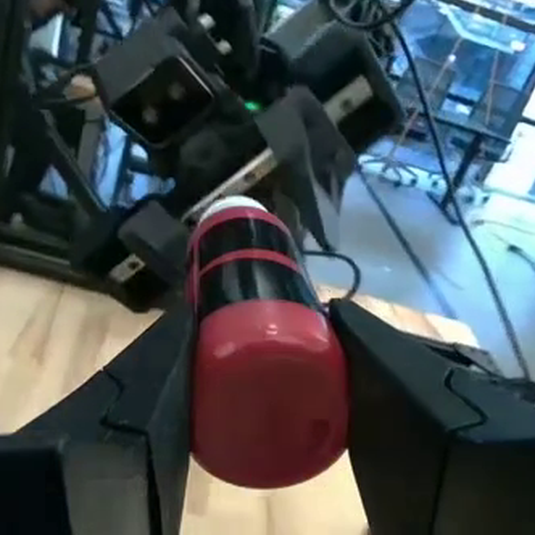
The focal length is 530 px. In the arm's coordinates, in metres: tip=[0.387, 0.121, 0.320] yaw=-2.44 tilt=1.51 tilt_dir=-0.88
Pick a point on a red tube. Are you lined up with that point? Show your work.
Red tube: pixel (258, 342)
Spot straight below the gripper: (274, 329)
Gap right in the picture ≈ -0.008 m
Gap up in the picture ≈ -0.020 m
Picture right, in the arm's axes = (cos(yaw), sin(yaw)) = (cos(-2.44), sin(-2.44)) = (-0.764, -0.645)
Picture up, in the arm's axes = (-sin(yaw), cos(yaw)) = (0.645, -0.764)
Move = gap right × picture right + gap up × picture up = -0.008 × (-0.764, -0.645) + (-0.020) × (0.645, -0.764) = (-0.007, 0.020) m
Target = tip + move = (0.387, 0.121) + (-0.007, 0.020) = (0.380, 0.141) m
Distance to move = √((-0.007)² + 0.020²) = 0.021 m
Lined up (within 0.02 m)? 0.021 ≥ 0.02, so no
